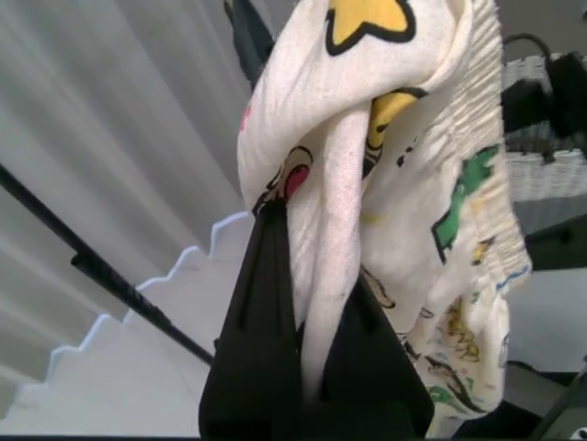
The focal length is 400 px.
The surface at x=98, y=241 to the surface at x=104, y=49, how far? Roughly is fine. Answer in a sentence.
The distance of the surface at x=98, y=241 from the surface at x=104, y=49 is about 63 centimeters.

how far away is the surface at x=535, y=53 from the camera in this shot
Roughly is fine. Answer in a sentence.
The z-distance from the camera to the surface at x=535, y=53 is 102 centimeters.

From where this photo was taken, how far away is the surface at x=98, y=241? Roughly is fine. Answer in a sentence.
The surface at x=98, y=241 has a depth from the camera of 131 centimeters.

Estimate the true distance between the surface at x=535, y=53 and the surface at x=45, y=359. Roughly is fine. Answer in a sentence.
The distance of the surface at x=535, y=53 from the surface at x=45, y=359 is about 181 centimeters.

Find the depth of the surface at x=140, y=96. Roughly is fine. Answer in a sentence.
Along the camera's viewing axis, the surface at x=140, y=96 is 112 centimeters out.

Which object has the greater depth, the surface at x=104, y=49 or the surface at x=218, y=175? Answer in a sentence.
When the surface at x=104, y=49 and the surface at x=218, y=175 are compared by camera distance, the farther is the surface at x=218, y=175.

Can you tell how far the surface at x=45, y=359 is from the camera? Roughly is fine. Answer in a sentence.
Seen from the camera, the surface at x=45, y=359 lies at a depth of 139 centimeters.

